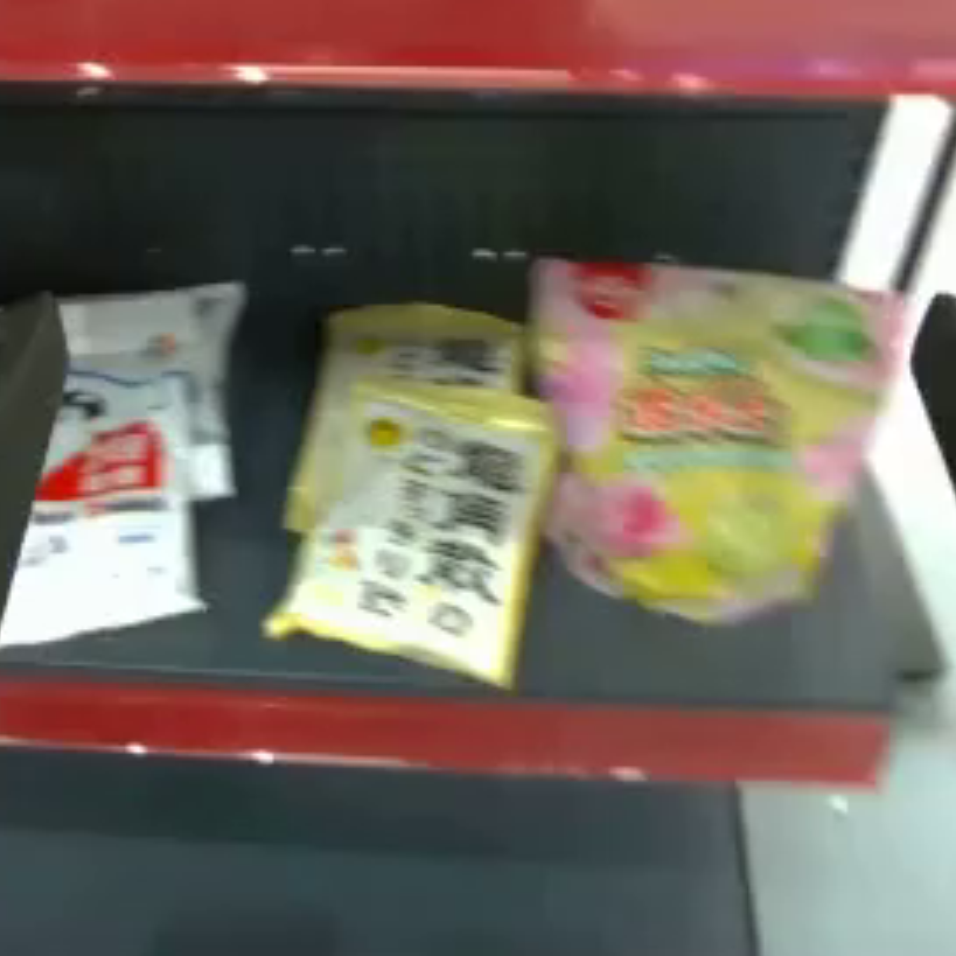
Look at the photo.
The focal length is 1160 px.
The physical width of the pink-green bag at (716, 428) comes out to 15 centimetres.
